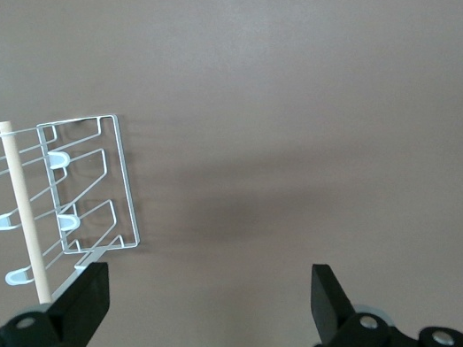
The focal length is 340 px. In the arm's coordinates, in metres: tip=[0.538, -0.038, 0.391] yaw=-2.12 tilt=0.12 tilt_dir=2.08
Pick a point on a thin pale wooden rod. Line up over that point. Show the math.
Thin pale wooden rod: at (26, 220)
Where the gripper would land: (241, 131)
Gap right in the picture ≈ -0.255 m
Gap up in the picture ≈ -0.078 m
Picture right, in the arm's axes = (cos(yaw), sin(yaw)) = (cos(-2.12), sin(-2.12)) = (-0.522, -0.853)
Picture up, in the arm's axes = (-sin(yaw), cos(yaw)) = (0.853, -0.522)
Move = gap right × picture right + gap up × picture up = -0.255 × (-0.522, -0.853) + (-0.078) × (0.853, -0.522) = (0.067, 0.258) m
Target = tip + move = (0.538, -0.038) + (0.067, 0.258) = (0.605, 0.220) m
Distance to move = √(0.067² + 0.258²) = 0.267 m
Lined up before moving (within 0.02 m)? 0.267 ≥ 0.02, so no
